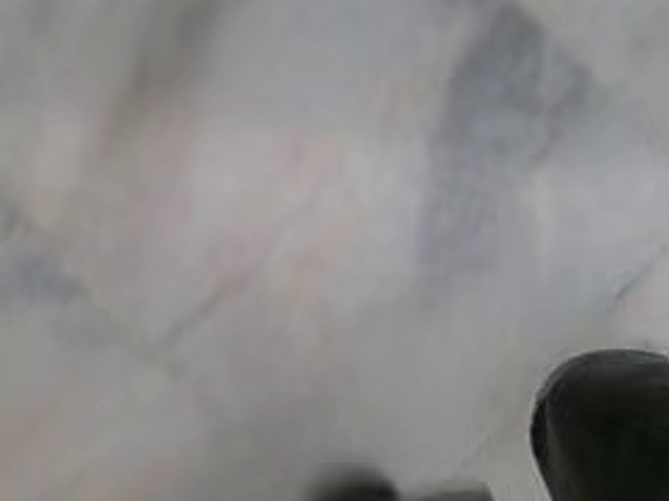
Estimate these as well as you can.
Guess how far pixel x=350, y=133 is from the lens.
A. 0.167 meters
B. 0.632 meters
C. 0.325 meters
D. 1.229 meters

B

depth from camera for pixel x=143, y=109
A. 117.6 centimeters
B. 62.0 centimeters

B

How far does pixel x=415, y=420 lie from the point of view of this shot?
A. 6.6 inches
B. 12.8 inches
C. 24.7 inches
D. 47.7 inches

C

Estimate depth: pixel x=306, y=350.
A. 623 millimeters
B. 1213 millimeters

A

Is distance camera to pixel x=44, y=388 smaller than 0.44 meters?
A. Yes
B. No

B

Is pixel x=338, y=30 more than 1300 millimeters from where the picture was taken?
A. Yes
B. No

B

